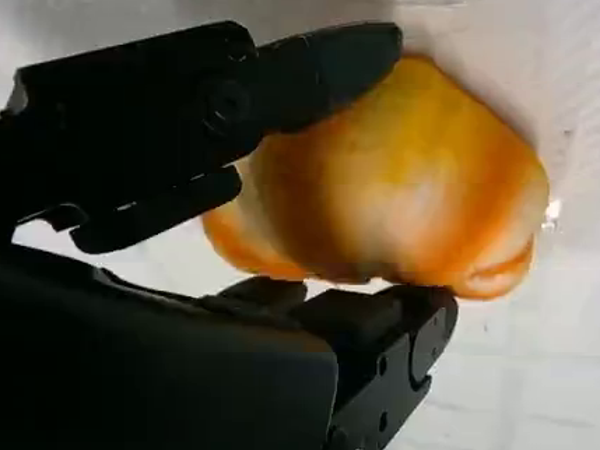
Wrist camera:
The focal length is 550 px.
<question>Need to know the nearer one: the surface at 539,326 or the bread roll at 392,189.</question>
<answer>the bread roll at 392,189</answer>
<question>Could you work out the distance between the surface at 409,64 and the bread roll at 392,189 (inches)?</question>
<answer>1.2 in</answer>
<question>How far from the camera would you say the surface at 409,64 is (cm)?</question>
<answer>12.8 cm</answer>
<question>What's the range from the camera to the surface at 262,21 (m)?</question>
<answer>0.141 m</answer>
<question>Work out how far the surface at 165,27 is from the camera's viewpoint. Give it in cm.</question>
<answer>15.0 cm</answer>
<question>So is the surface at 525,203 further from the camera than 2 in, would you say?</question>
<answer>yes</answer>
